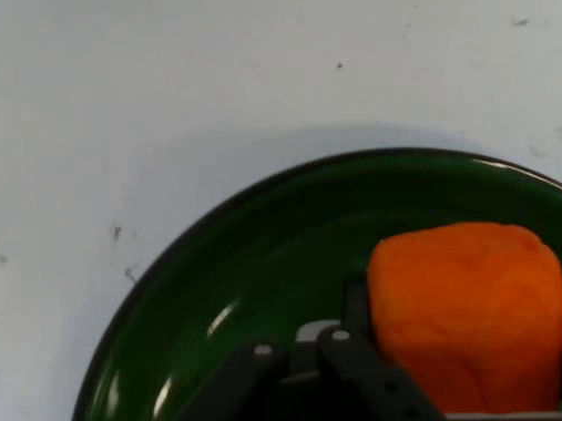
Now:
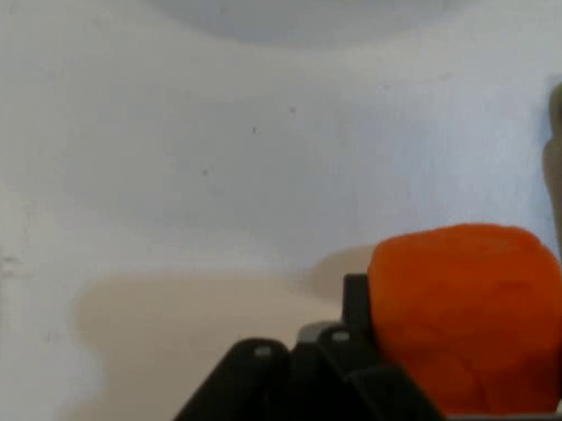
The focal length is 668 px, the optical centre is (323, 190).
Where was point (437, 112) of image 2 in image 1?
out of view
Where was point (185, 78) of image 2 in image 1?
out of view
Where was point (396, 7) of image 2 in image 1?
out of view
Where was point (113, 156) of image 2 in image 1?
out of view
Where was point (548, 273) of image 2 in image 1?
moved
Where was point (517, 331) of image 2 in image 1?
moved
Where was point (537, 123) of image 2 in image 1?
out of view
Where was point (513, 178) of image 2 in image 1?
out of view
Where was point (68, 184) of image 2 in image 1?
out of view
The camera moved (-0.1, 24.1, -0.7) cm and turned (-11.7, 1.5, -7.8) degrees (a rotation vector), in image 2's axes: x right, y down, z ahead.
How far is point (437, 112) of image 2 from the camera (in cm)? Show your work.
In image 1: out of view, so can't triangulate
Estimated depth ≈ 25.1 cm
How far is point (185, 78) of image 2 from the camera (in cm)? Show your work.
In image 1: out of view, so can't triangulate
Estimated depth ≈ 25.3 cm
